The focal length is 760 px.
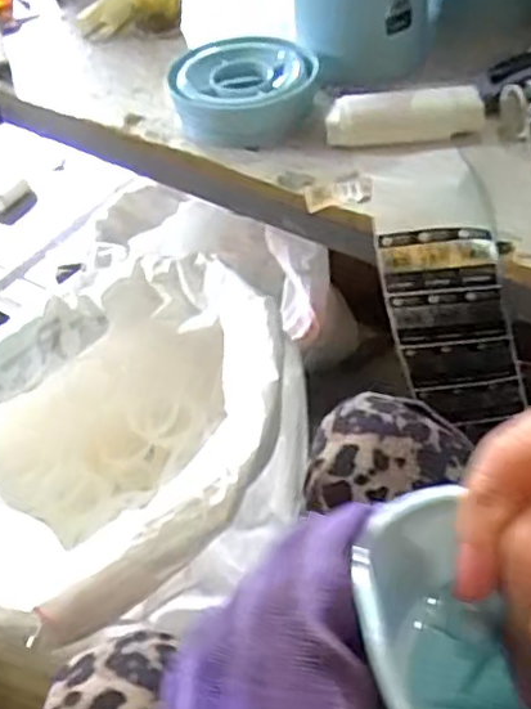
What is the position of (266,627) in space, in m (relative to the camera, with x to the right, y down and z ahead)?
(0.000, 0.056, 0.158)

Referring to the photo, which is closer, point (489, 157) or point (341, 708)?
point (341, 708)

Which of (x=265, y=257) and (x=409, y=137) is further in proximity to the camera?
(x=265, y=257)

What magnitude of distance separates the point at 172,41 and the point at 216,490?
0.611m

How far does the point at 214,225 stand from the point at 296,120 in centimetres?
46.7

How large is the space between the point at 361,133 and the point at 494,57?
30.8cm

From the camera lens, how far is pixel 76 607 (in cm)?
55.2

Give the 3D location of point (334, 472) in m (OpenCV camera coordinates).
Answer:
(0.049, 0.083, 0.541)

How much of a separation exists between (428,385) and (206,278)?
242mm

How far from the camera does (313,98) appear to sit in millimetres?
808

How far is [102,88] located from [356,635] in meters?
0.830

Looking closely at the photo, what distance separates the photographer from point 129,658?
18.87 inches

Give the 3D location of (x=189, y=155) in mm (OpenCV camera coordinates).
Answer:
(-77, -201, 760)

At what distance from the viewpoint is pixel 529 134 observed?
2.378ft

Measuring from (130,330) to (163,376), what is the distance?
0.207 ft

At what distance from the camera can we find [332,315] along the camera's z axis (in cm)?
121.3

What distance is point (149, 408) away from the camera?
82.3cm

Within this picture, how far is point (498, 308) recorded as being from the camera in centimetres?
64.7

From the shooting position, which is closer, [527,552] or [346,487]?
[527,552]

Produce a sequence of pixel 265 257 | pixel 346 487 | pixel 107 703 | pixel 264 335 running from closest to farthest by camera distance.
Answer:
pixel 107 703 → pixel 346 487 → pixel 264 335 → pixel 265 257

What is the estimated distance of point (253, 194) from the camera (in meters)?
0.738

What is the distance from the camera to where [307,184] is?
71.4 centimetres

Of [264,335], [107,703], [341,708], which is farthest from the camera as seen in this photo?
[264,335]
